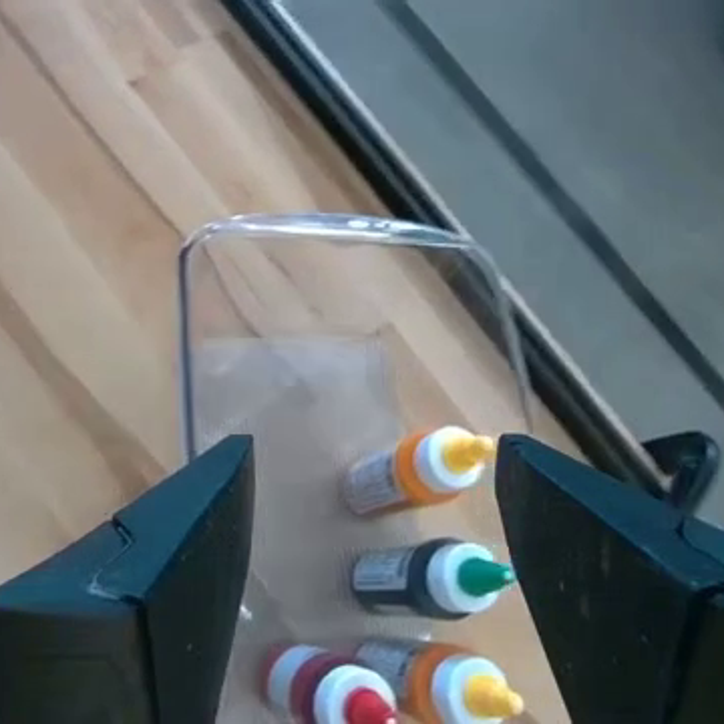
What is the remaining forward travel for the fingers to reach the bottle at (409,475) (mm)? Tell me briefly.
Roughly 164 millimetres ahead of the tips.
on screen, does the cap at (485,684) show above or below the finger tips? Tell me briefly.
The cap at (485,684) appears below the finger tips in the camera image.
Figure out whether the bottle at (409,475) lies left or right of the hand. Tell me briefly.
Right for the bottle at (409,475).
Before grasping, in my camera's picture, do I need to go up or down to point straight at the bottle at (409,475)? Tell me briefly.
Down, in its own frame.
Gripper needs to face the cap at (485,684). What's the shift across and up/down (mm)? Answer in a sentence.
Move 48 millimetres right and 146 millimetres down.
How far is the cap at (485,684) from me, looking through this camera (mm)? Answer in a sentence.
That's 247 millimetres.
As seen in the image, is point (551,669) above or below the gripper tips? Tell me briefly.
Point (551,669) appears below the gripper tips in the image.
